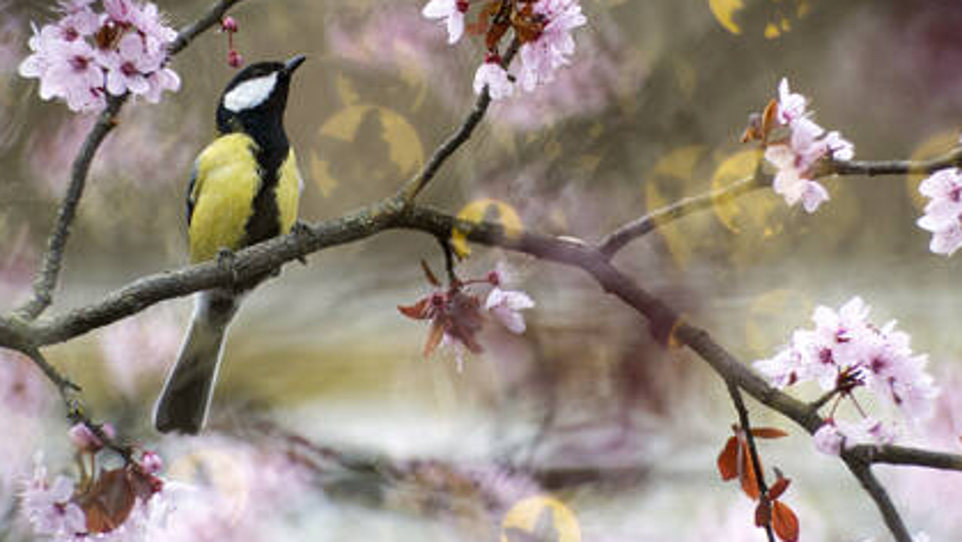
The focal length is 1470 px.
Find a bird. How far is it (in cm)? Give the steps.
Pixel: (230, 221)
Edges: (180, 432), (272, 65)
Size in the image = √((272 − 180)² + (432 − 65)²) = 378 px
Real size ≈ 14.5 cm
Depth = focal length × real size / size in the image = 1470 × 14.5 / 378 = 56.4 cm
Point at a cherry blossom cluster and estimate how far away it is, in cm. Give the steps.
Pixel: (855, 370)
Edges: (793, 341), (931, 412)
Size in the image = √((931 − 793)² + (412 − 341)²) = 155 px
Real size ≈ 4.8 cm
Depth = focal length × real size / size in the image = 1470 × 4.8 / 155 = 45.5 cm
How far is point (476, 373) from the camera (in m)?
0.632
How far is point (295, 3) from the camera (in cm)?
59.0
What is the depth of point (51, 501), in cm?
46.5
